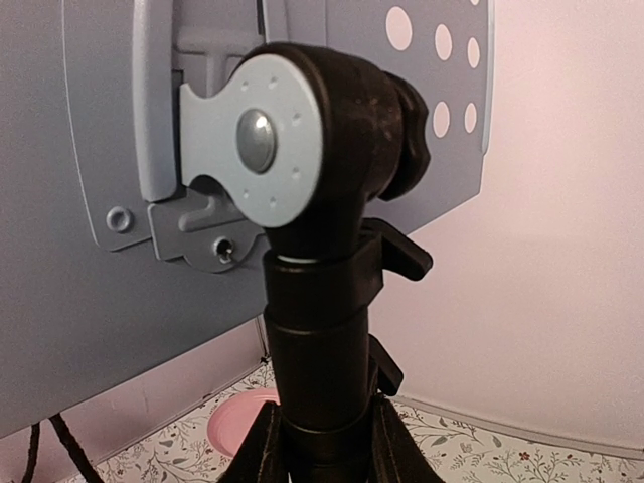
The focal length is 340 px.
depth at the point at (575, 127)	33.8 centimeters
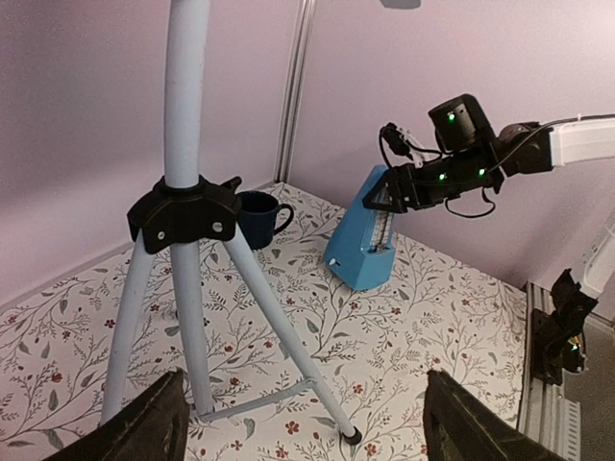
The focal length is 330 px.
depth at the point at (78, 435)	25.6 centimeters
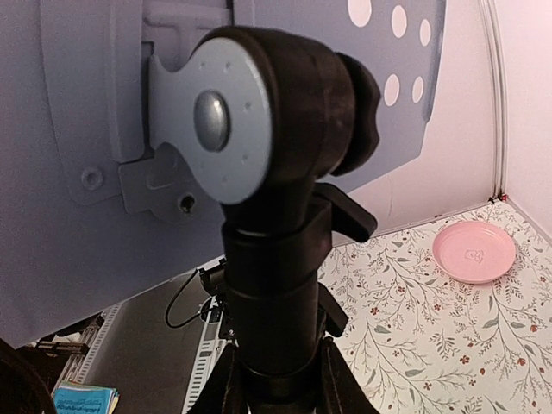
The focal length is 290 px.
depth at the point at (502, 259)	49.5 centimeters
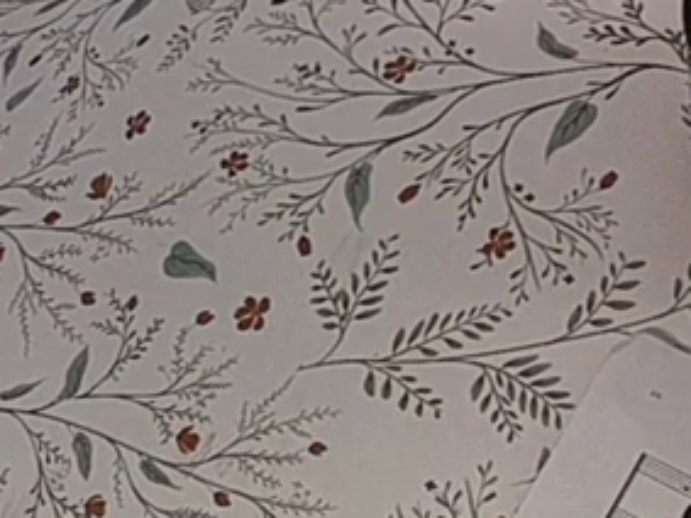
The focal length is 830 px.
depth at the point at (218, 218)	38.4 centimeters
